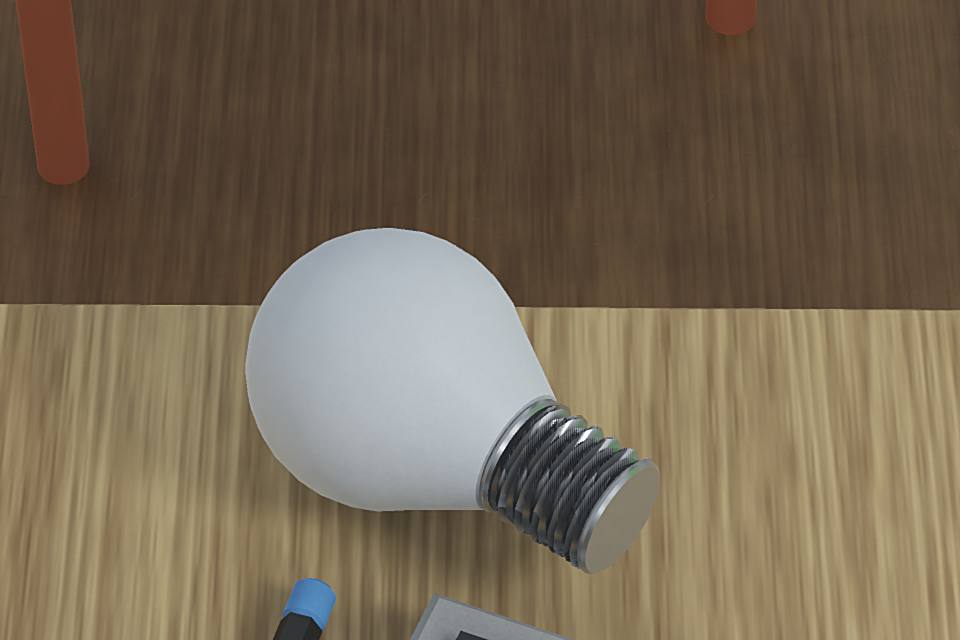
How far back from the lens is the bulb at x=432, y=398, in m?
0.72

How far back from the lens is pixel x=513, y=254, in m?
1.98

Estimate the camera's range to pixel x=817, y=426. (Unit: m)
0.77

What distance separates pixel x=399, y=182 from the camera, in m?
2.01

camera to pixel x=257, y=288 distance pls
(Unit: m)
1.96

Along the viewing direction, how far away is pixel x=769, y=67, in m?
2.06

